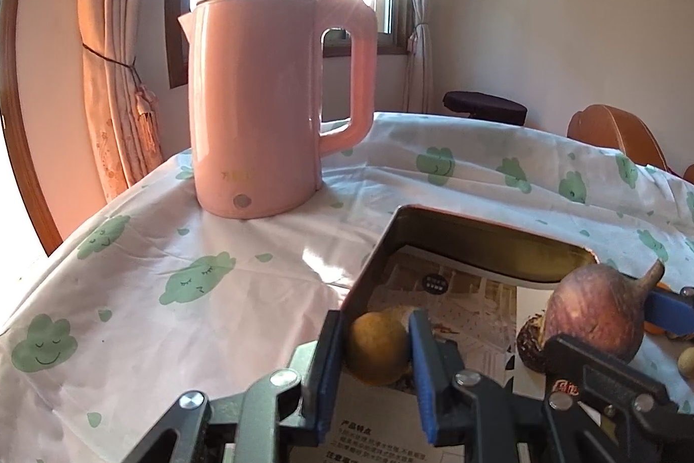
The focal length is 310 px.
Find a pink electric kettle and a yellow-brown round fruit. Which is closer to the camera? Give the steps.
Pink electric kettle: at (260, 143), depth ~ 25.0 cm
Yellow-brown round fruit: at (377, 342), depth ~ 10.4 cm
Comparison: 10.4 < 25.0
Answer: yellow-brown round fruit
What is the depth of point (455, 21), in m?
1.940
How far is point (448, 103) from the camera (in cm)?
189.5
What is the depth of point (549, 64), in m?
1.801
